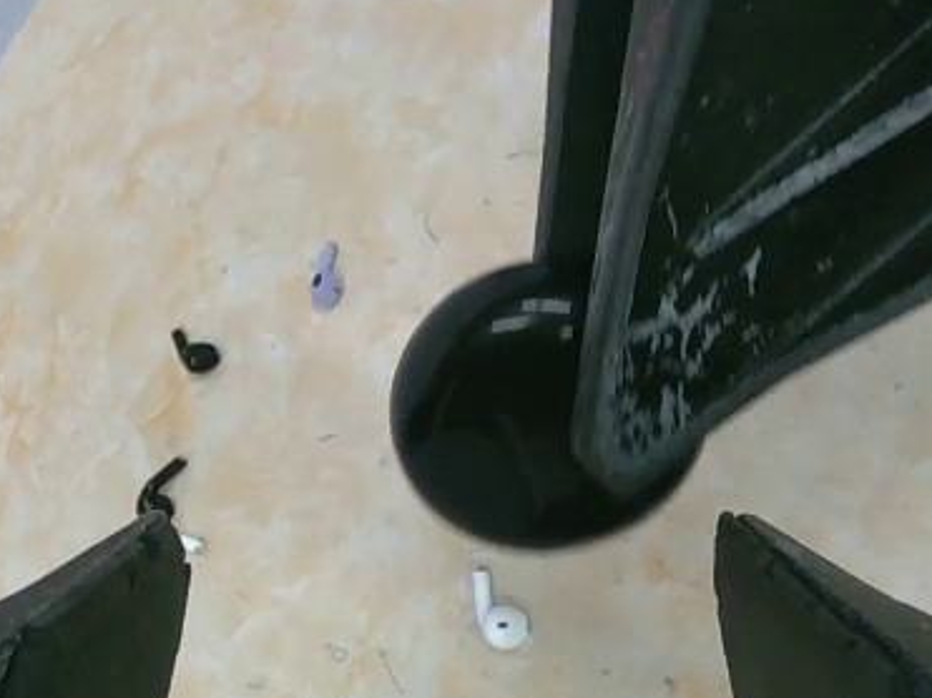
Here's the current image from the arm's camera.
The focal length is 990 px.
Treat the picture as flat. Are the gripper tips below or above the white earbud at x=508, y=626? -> In the picture, the gripper tips are above the white earbud at x=508, y=626.
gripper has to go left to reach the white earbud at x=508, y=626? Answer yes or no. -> No.
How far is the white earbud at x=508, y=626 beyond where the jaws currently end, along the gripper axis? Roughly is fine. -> Estimated 90 millimetres.
